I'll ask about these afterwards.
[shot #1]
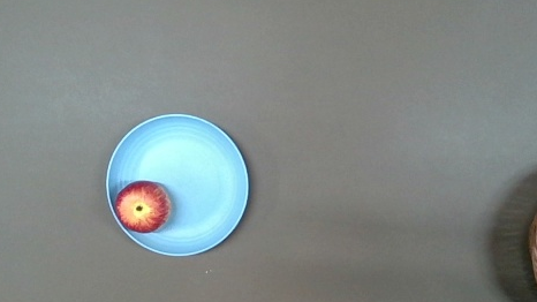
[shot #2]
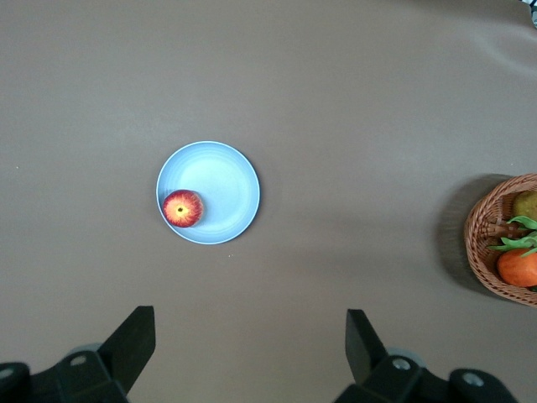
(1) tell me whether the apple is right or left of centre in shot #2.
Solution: left
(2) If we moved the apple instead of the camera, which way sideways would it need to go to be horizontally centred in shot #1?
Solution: right
